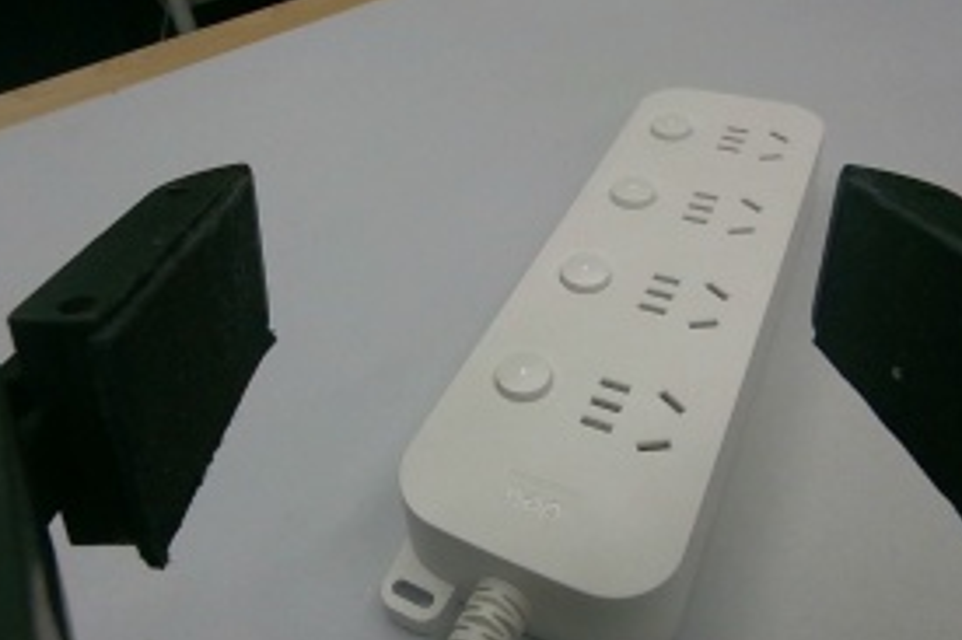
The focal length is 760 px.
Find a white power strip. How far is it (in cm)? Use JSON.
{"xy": [564, 463], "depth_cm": 17.9}
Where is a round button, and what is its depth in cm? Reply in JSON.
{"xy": [522, 375], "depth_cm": 19.8}
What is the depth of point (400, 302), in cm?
26.6
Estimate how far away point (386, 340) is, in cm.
25.3
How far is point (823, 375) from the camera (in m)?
0.223
